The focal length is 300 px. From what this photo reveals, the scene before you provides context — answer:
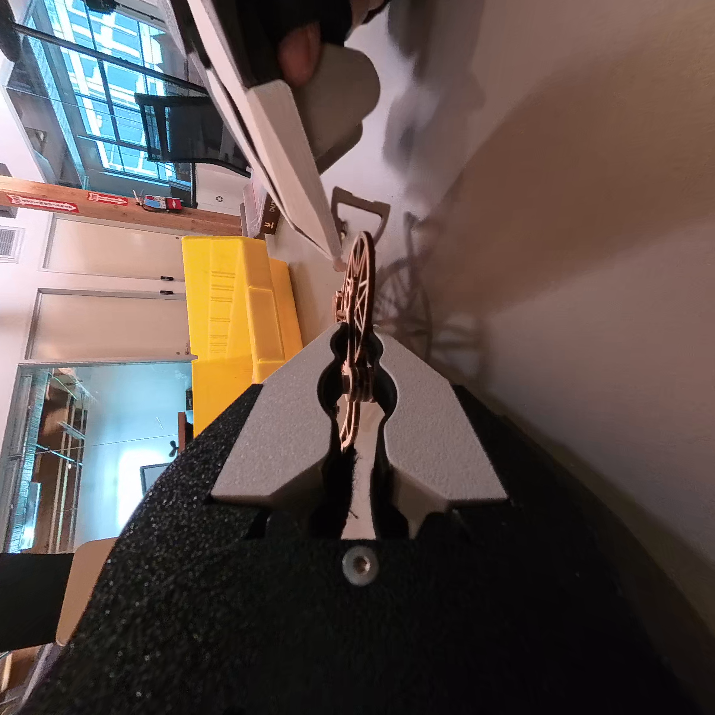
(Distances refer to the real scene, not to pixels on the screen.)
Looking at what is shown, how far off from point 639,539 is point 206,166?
15.224ft

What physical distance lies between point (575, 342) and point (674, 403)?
0.080ft

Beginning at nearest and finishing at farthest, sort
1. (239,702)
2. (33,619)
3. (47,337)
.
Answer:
(239,702)
(33,619)
(47,337)

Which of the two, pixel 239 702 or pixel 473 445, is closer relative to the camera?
pixel 239 702

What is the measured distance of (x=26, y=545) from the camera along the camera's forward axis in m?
2.95

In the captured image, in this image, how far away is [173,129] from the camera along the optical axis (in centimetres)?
158.5

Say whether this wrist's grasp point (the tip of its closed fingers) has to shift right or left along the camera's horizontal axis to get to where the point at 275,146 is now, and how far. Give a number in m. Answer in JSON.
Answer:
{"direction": "left", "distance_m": 0.031}

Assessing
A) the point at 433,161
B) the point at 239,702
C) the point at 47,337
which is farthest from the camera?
the point at 47,337

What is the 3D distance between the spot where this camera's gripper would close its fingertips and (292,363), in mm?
55

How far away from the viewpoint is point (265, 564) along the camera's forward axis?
0.163ft

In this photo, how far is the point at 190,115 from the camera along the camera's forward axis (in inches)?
61.25

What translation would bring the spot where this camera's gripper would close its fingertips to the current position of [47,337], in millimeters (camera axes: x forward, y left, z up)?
(3214, 3479, 213)

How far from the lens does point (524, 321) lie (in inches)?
3.80

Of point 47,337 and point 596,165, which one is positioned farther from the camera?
point 47,337

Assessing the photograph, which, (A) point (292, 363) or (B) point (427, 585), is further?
(A) point (292, 363)

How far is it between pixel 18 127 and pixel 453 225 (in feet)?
17.88

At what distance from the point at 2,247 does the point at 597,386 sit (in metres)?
5.56

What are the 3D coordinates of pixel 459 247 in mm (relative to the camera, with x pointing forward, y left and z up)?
(119, -40, 44)

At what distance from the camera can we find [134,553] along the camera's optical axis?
0.179 feet

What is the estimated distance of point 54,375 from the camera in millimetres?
3305

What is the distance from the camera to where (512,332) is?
10.0 centimetres

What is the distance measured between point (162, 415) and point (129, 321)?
4.258ft

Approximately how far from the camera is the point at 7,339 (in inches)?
124.83

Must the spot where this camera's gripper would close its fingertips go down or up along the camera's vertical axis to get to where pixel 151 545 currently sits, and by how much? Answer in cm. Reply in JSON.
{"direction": "down", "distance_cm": 5.0}

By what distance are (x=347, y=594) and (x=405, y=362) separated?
72 millimetres

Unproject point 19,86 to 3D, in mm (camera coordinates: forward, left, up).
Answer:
(3313, 3737, 2992)

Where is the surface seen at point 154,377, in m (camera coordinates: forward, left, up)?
(3.680, 2.487, -0.244)
